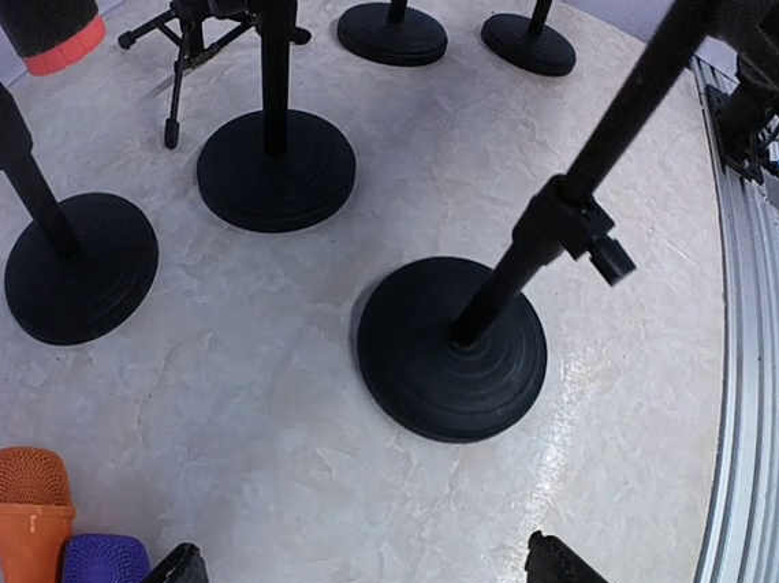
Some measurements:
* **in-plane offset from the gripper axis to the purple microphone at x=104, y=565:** Left 4.4 inches, down 3.1 inches
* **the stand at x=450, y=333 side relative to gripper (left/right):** Right
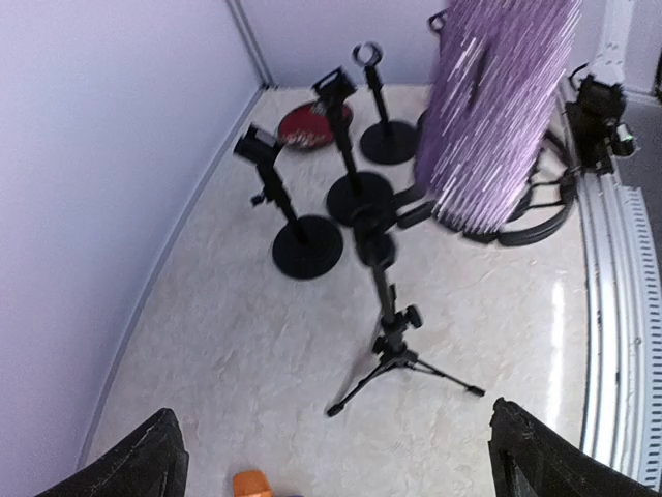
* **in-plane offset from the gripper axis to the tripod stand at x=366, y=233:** Right 0.7 inches, up 0.4 inches
